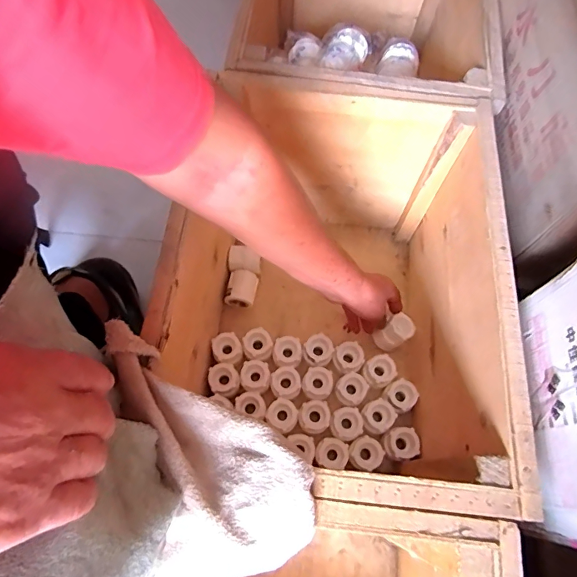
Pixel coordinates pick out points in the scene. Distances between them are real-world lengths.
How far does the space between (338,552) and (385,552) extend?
5.8cm

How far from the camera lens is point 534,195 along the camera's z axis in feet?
1.476

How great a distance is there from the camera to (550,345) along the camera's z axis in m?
0.351

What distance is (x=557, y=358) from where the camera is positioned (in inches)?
13.40

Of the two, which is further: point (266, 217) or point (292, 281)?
point (292, 281)

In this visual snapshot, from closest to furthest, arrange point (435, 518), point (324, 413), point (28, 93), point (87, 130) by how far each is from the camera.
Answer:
point (28, 93), point (87, 130), point (435, 518), point (324, 413)

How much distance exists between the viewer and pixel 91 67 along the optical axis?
0.183 meters

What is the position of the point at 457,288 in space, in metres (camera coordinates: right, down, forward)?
(0.181, 0.000, 0.458)

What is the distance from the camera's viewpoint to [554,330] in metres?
0.350

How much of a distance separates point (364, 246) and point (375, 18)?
0.439m

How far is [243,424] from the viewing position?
320 mm

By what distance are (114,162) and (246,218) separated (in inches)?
4.07

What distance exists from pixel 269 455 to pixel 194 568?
122mm

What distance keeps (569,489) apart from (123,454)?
314 mm

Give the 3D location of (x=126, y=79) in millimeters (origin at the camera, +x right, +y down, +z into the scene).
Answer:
(-73, -95, 195)

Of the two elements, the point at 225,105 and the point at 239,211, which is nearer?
the point at 225,105

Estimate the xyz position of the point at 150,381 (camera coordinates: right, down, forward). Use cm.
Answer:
(-10.0, 6.7, 31.0)

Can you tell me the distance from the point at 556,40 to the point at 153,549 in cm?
56.2

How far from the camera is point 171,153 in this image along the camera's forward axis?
243 millimetres

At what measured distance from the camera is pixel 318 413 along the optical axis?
545 mm

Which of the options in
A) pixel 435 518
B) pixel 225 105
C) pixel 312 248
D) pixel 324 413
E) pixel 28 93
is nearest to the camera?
pixel 28 93

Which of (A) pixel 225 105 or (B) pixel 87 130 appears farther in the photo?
(A) pixel 225 105

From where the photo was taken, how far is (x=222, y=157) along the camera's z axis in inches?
10.94
